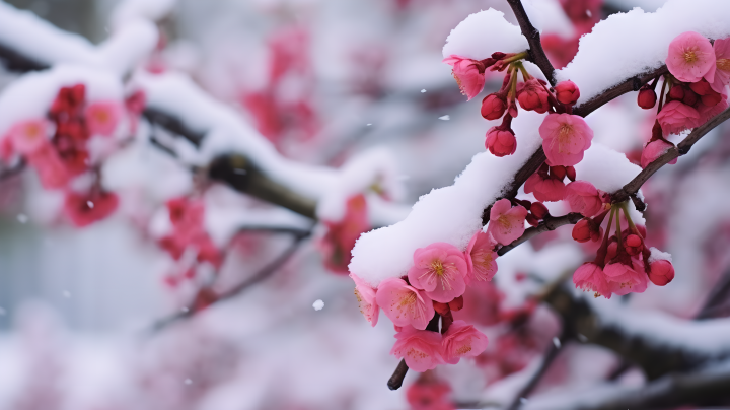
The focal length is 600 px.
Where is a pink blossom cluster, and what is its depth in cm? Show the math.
Position in the image: (529, 98)
Endpoints: (450, 56), (587, 148)
Span in pixels = sqrt((587 - 450)^2 + (148 - 56)^2) = 165 px
Actual span: about 6.4 cm
Depth = focal length * actual span / span in pixels = 600 * 6.4 / 165 = 23.3 cm
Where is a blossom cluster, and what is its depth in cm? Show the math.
Position in the image: (686, 89)
Endpoints: (643, 166), (718, 39)
Span in pixels = sqrt((718 - 643)^2 + (166 - 39)^2) = 147 px
Actual span: about 6.1 cm
Depth = focal length * actual span / span in pixels = 600 * 6.1 / 147 = 24.9 cm
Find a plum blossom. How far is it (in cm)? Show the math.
Position in the image: (439, 271)
Endpoints: (416, 251), (462, 292)
Span in pixels = sqrt((462 - 416)^2 + (292 - 251)^2) = 62 px
Actual span: about 2.5 cm
Depth = focal length * actual span / span in pixels = 600 * 2.5 / 62 = 24.2 cm
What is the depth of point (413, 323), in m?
0.239
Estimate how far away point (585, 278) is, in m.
0.265
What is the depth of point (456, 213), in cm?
25.8
